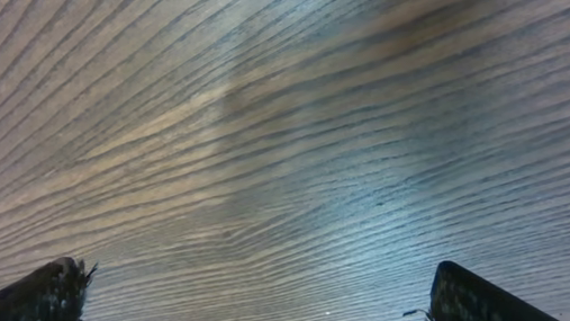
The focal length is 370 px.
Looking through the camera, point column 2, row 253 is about 0.26 m away.
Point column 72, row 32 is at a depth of 0.17 m.
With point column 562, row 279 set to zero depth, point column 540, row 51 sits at -0.04 m.
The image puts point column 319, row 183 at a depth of 0.18 m.
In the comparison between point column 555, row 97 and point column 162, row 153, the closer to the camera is point column 555, row 97.
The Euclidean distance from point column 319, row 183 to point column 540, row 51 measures 0.10 m.
